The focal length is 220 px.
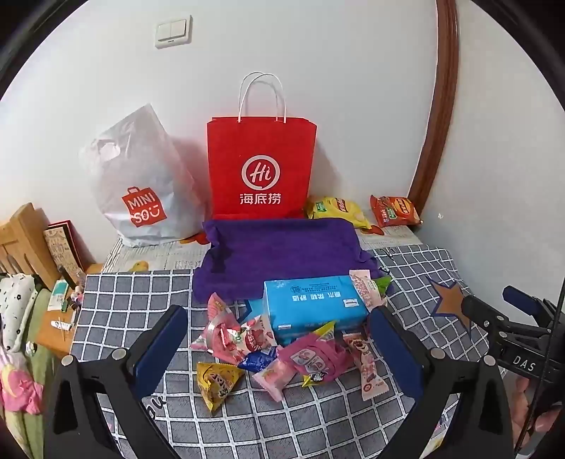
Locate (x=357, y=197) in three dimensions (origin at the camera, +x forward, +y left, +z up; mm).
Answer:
(676, -260, 160)

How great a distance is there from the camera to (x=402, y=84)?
1.416ft

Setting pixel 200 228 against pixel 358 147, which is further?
pixel 358 147

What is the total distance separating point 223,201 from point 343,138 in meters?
0.372

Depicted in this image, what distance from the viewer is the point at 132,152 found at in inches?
12.07

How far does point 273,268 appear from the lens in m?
0.443

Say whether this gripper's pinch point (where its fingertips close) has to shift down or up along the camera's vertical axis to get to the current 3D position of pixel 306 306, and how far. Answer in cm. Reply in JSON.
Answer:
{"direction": "down", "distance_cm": 5.5}

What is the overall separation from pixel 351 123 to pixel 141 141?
1.706ft

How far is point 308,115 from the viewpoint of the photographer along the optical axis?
0.484 metres

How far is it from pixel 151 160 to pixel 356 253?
46.8 cm

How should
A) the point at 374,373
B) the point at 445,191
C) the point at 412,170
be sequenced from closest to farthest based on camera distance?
1. the point at 374,373
2. the point at 445,191
3. the point at 412,170

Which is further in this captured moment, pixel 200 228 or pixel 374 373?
pixel 200 228

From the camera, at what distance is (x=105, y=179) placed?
325 mm

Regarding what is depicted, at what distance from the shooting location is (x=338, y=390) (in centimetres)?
24.9

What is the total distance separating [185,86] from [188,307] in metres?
0.486

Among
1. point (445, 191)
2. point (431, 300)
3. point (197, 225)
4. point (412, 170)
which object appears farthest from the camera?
point (412, 170)

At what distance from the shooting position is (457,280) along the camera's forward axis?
0.470m

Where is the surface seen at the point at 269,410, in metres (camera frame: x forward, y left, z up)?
(0.227, 0.012, -0.219)

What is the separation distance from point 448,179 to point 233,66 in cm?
71.9

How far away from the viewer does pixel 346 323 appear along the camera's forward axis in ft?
1.042

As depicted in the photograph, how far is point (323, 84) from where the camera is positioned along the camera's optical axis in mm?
430

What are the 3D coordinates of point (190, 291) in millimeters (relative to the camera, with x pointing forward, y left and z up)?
(373, 163, -85)

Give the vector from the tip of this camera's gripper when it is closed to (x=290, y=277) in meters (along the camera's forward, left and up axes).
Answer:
(0.298, -0.024, -0.028)

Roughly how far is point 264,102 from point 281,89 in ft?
0.181

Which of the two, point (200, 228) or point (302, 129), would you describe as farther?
point (200, 228)

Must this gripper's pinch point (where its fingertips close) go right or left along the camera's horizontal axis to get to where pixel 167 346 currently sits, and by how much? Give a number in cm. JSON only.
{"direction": "left", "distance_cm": 4.8}

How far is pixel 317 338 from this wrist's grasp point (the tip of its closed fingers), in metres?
0.175
